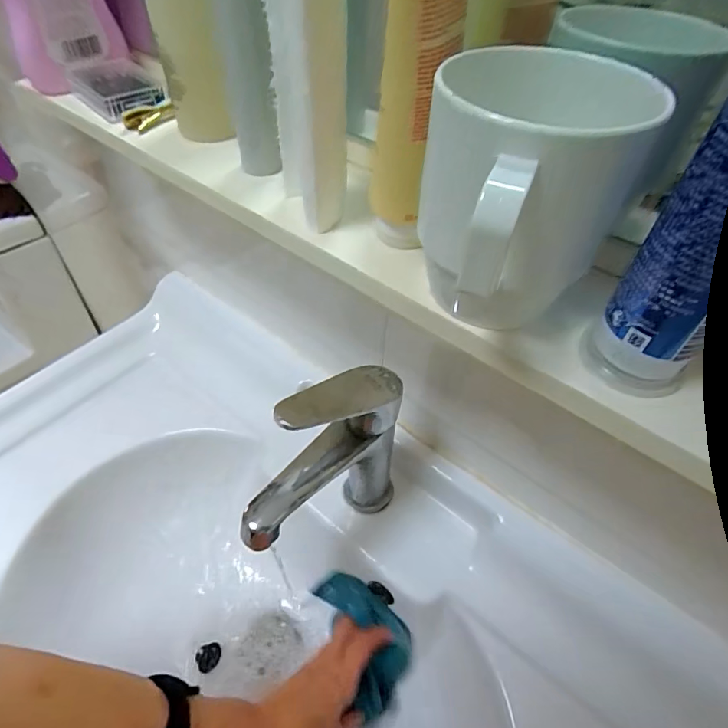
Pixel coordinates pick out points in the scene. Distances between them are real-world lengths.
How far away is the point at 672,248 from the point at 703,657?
15.38 inches

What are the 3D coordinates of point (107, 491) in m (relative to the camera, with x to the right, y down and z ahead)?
(-0.306, 0.152, 0.557)

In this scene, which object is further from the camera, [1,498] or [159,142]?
[1,498]

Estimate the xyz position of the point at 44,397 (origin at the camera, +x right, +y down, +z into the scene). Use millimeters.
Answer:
(-402, 42, 587)

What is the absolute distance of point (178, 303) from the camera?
658 millimetres

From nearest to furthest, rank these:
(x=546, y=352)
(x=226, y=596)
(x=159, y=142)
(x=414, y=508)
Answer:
(x=546, y=352), (x=159, y=142), (x=414, y=508), (x=226, y=596)

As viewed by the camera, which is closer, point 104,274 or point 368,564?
point 368,564

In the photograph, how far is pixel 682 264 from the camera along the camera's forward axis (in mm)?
160

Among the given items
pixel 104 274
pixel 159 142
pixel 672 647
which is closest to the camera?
pixel 159 142

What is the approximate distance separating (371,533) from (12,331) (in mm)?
1347

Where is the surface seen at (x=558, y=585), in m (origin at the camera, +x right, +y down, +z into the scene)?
(0.181, 0.206, 0.434)

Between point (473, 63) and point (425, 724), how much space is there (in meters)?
0.548

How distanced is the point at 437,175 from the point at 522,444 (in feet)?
1.009

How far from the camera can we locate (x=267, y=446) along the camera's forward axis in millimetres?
580

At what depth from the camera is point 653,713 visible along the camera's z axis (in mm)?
382

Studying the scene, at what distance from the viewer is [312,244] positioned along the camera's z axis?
0.269 meters

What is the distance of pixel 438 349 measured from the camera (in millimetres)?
395

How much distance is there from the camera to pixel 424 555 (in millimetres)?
487

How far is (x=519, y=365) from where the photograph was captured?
0.212m

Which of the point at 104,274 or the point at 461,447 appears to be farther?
the point at 104,274

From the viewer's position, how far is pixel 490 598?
17.72 inches

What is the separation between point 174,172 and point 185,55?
2.80 inches

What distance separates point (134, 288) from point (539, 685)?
1.214m
